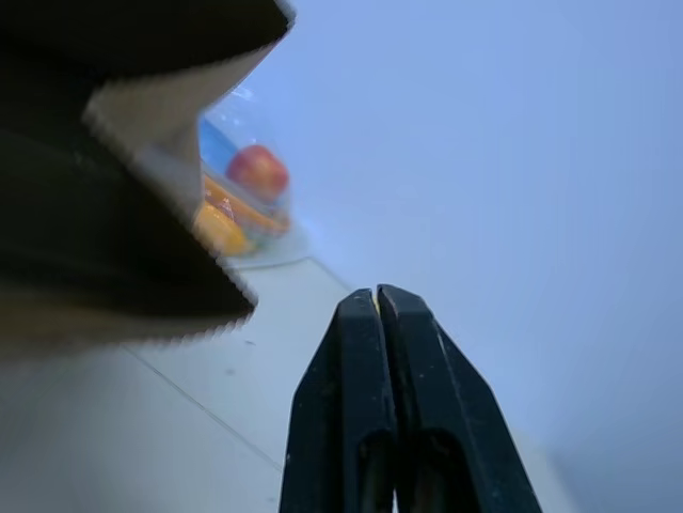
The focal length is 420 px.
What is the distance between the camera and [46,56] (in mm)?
71

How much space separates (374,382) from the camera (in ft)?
0.21

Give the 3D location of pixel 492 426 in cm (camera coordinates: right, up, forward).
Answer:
(2.3, -2.5, 6.1)

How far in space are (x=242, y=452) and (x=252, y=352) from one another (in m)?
0.09

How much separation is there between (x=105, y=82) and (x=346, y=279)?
20.50 inches

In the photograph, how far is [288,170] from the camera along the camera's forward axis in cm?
55.3

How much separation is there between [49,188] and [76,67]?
0.03m

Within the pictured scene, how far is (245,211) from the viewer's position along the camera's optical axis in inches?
16.82

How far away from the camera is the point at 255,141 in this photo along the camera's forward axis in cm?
53.4

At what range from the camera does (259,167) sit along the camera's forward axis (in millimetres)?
472

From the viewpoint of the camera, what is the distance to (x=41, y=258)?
60mm

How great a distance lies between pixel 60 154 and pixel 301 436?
57 mm

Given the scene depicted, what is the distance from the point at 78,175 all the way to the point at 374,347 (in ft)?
0.18

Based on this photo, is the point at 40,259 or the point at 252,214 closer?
the point at 40,259

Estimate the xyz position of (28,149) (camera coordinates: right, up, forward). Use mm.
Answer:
(-47, 16, 63)

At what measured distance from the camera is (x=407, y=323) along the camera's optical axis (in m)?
0.07

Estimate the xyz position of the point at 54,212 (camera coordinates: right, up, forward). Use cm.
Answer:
(-4.2, 0.7, 6.1)

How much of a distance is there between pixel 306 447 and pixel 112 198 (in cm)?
4.9

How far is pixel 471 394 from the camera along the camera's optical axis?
64 millimetres
